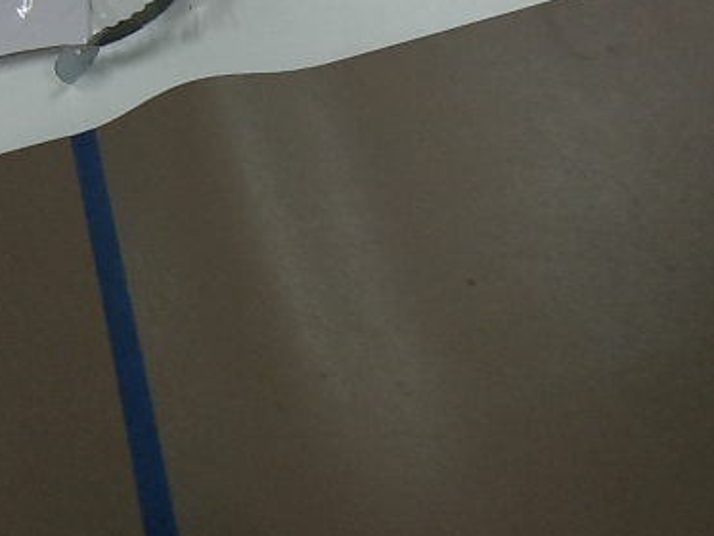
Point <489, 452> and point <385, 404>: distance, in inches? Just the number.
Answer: 1.4
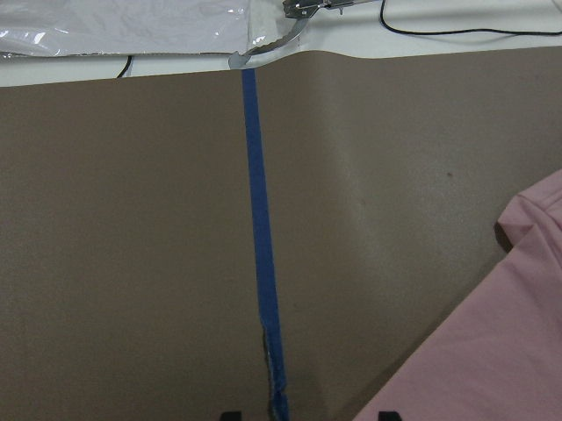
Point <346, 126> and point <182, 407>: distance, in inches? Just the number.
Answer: 7.8
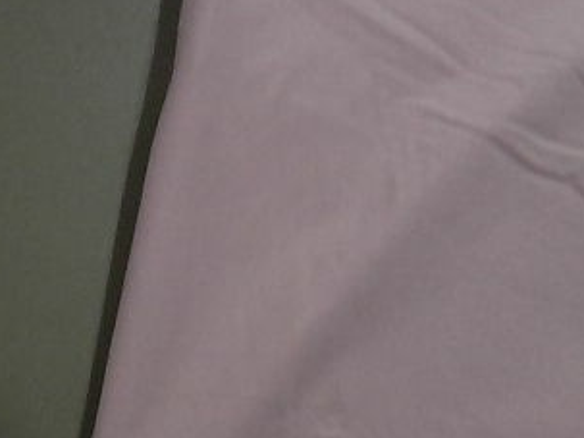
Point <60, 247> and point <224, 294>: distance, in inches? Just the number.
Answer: 1.9
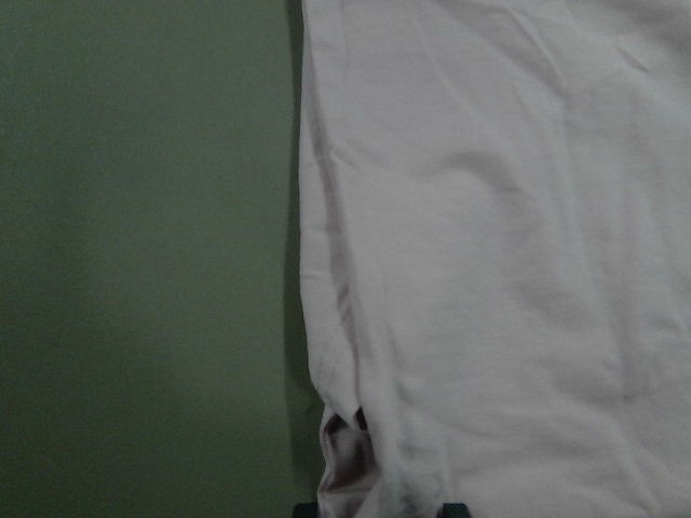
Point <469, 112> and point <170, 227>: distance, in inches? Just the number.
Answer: 4.7
